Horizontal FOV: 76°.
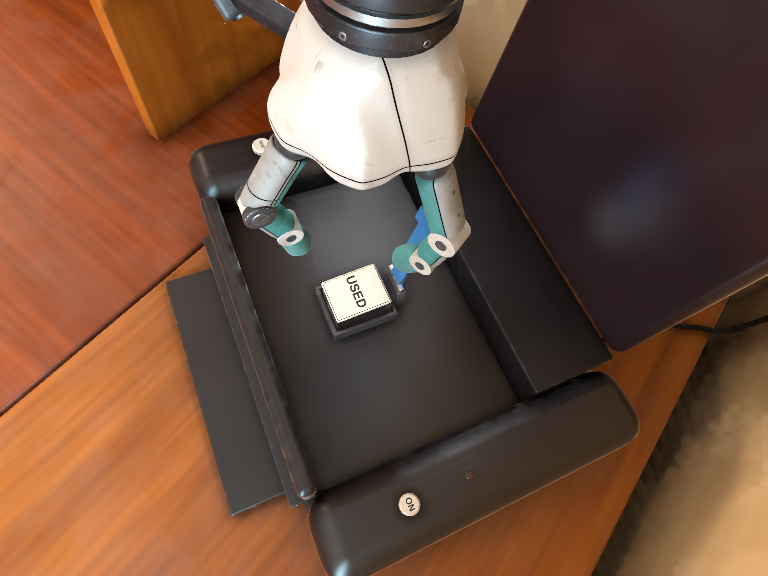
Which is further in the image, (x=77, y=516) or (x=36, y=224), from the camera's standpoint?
(x=36, y=224)

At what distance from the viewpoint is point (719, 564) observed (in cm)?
37.4

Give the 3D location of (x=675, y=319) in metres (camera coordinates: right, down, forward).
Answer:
(0.205, 0.022, 0.346)

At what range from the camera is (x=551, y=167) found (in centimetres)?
40.9

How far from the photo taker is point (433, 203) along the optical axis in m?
0.245

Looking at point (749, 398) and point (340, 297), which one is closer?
point (340, 297)

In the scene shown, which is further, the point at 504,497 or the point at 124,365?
the point at 124,365

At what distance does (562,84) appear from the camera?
37.4cm

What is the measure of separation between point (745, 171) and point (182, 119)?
0.568 metres

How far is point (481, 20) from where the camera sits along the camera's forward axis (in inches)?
24.14

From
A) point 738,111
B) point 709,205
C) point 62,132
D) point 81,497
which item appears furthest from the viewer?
point 62,132

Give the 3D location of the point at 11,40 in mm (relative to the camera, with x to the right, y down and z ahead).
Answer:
(-478, -317, 629)

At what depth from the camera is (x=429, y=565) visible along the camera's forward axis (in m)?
0.431

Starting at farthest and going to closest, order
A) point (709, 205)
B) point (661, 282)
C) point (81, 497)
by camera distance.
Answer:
point (81, 497), point (661, 282), point (709, 205)

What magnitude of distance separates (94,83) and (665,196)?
652 millimetres

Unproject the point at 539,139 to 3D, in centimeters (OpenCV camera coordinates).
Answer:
(13.1, -12.5, 41.2)

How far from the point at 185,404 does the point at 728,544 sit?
47.1 cm

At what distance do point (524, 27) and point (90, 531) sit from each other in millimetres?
548

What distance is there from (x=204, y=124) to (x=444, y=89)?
1.630 feet

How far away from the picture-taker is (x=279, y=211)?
27.1 centimetres

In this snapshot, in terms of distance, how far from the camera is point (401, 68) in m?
0.182

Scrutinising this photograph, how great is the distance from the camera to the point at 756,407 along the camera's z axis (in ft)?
1.523

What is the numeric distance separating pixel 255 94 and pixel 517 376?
484 millimetres
